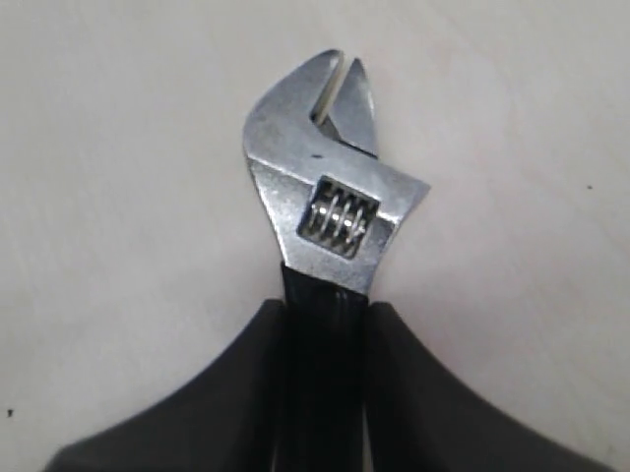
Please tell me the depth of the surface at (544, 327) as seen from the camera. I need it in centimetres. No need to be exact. about 12 centimetres
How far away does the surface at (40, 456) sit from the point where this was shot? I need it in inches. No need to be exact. about 5 inches
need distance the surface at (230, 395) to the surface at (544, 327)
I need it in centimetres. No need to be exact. about 9 centimetres
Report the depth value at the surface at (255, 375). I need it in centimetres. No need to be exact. about 8 centimetres
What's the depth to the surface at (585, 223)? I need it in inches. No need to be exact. about 5 inches
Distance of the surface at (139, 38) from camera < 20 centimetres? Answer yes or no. yes
